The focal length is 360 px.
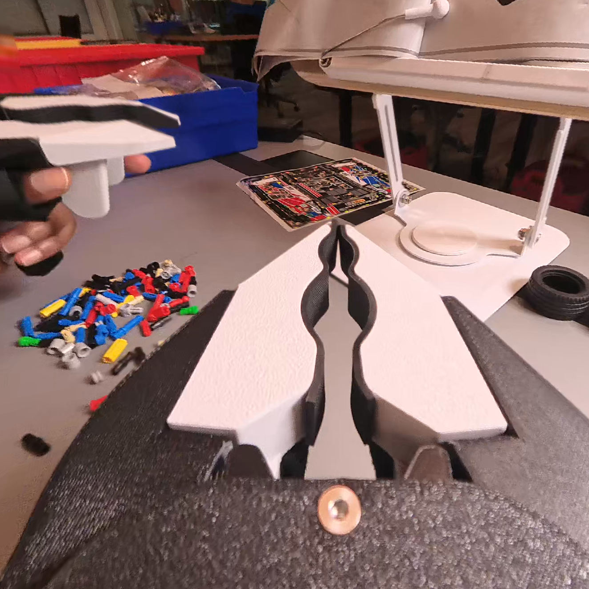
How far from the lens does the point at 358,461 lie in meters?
0.190

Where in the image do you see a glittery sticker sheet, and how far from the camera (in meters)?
[316, 190], 0.466 meters

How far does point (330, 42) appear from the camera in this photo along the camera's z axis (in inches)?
9.94

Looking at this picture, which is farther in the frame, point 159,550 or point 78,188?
point 78,188

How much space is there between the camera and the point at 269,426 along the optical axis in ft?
0.229

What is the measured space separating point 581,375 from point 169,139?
0.294m

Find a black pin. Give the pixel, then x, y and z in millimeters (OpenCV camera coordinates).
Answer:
[35, 445], at (-132, 76, 217)

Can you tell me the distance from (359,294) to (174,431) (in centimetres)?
5.6

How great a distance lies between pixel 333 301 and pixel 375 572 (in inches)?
9.63

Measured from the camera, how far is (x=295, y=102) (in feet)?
13.586

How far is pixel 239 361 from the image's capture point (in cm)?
8.0

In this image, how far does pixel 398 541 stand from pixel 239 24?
377.9 centimetres

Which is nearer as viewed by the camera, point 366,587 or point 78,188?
point 366,587

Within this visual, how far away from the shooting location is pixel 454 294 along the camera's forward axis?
0.904 ft

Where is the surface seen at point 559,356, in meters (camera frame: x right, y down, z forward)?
(0.178, 0.041, 0.223)

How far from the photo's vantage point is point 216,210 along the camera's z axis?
435mm

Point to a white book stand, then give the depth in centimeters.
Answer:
(483, 248), 31.3 centimeters

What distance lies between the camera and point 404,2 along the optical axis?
20.6 centimetres

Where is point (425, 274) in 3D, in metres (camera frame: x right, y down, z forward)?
(0.115, -0.018, 0.297)
